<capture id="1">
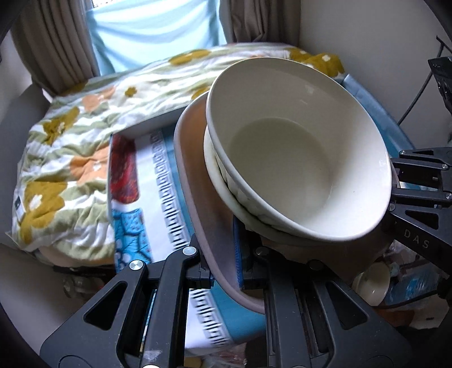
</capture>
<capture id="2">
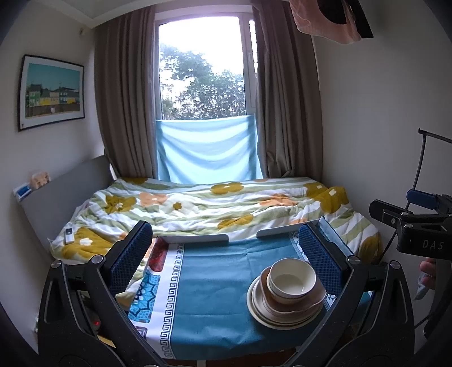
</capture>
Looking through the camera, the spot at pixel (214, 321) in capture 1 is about 16.4 cm away.
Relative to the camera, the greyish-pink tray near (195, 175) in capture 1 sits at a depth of 9.4 cm.
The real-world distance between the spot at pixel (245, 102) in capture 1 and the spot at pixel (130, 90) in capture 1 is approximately 89.0 cm.
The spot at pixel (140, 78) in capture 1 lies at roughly 76.7 cm from the camera.
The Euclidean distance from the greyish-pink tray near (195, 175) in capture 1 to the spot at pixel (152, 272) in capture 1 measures 5.5 cm.
